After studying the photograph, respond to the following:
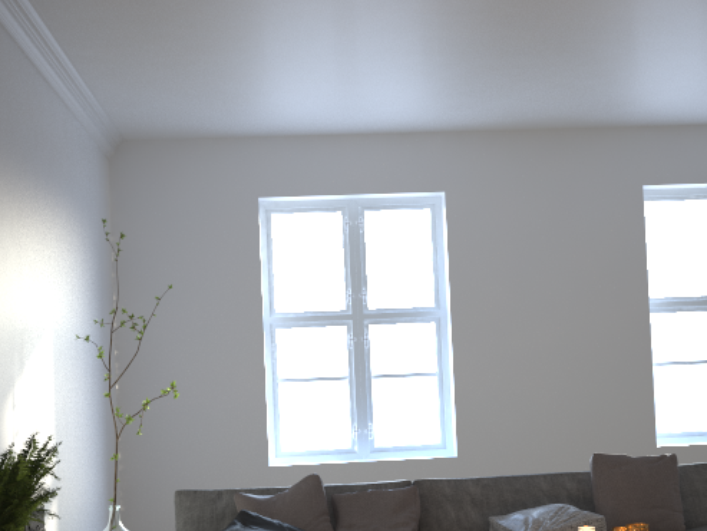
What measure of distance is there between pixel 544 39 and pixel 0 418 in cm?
306

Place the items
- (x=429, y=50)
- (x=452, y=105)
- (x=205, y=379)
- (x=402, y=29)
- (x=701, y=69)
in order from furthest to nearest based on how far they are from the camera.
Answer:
(x=205, y=379) → (x=452, y=105) → (x=701, y=69) → (x=429, y=50) → (x=402, y=29)

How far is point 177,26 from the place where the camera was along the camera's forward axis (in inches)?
223

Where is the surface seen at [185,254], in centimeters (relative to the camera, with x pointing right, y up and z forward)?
(-106, 7, 813)

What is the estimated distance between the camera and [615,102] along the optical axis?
7.56m

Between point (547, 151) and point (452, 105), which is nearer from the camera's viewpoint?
point (452, 105)

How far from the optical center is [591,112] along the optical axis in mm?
7831

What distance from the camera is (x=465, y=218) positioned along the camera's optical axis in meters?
8.24

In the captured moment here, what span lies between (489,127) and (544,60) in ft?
5.46

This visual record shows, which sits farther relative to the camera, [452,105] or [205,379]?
[205,379]

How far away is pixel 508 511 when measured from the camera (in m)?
5.77

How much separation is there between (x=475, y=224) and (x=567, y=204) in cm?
62

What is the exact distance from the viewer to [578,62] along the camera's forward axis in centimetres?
656

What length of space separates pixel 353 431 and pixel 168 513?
4.23 ft

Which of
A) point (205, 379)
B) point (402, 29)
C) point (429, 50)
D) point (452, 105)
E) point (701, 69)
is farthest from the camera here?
point (205, 379)

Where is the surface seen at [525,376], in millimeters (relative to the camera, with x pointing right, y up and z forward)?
(1113, -718, 8159)

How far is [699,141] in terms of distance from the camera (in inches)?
329

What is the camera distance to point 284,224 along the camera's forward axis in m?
8.43

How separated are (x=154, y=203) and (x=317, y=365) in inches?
58.4

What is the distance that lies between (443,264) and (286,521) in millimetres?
3190

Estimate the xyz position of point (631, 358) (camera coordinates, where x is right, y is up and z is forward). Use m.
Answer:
(1.81, -0.60, 8.20)

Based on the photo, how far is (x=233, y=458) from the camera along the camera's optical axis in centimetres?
802
